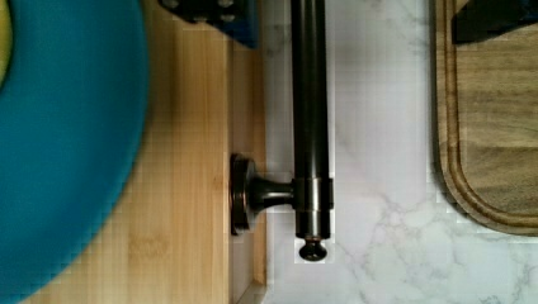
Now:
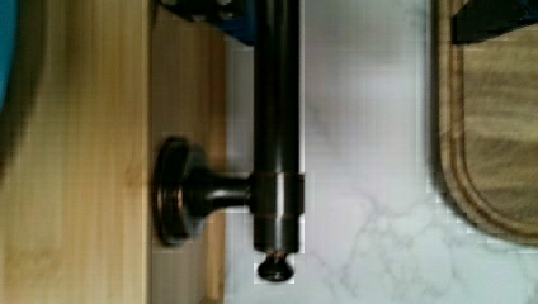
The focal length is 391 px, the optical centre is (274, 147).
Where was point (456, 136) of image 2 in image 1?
[452, 145]
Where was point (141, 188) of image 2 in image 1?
[223, 190]
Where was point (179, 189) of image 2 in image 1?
[243, 192]
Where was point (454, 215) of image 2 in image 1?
[453, 210]
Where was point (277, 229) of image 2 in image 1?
[313, 221]
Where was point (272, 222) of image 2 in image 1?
[310, 215]
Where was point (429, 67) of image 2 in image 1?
[429, 89]
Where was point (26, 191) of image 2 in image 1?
[143, 196]
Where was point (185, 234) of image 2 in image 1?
[248, 226]
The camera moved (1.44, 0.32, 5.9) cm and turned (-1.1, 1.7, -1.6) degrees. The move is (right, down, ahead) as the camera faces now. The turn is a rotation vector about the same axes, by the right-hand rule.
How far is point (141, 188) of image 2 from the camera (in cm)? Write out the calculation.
Same point in image 1: (223, 190)
Lens distortion: small
With the camera's turn undone = (223, 190) rotated by (1.1, -1.7, 1.6) degrees = (210, 181)
Shift in x = 210 − 141 = 69 px
Pixels from centre = 210 − 274 = -64 px
Depth = (focal length × move right − pixels from centre × move ahead) ÷ shift = (391 × 1.44 − (-64) × 5.9) ÷ 69 = (563.04 − (-377.6)) ÷ 69 = 940.64 ÷ 69 = 13.6 cm
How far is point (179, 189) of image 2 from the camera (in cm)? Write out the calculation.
Same point in image 1: (243, 192)
Lens distortion: small
With the camera's turn undone = (243, 192) rotated by (1.1, -1.7, 1.6) degrees = (230, 183)
Shift in x = 230 − 179 = 51 px
Pixels from centre = 230 − 274 = -44 px
Depth = (focal length × move right − pixels from centre × move ahead) ÷ shift = (391 × 1.44 − (-44) × 5.9) ÷ 51 = (563.04 − (-259.6)) ÷ 51 = 822.64 ÷ 51 = 16.1 cm
